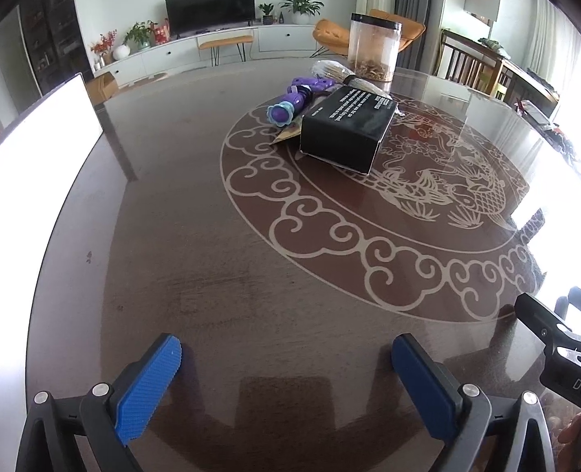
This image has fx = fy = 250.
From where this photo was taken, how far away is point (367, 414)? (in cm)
8.8 centimeters
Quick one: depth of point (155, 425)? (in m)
0.080 meters
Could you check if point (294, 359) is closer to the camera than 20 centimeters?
Yes
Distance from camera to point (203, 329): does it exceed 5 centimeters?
Yes
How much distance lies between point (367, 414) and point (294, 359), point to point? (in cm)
4.4 centimeters
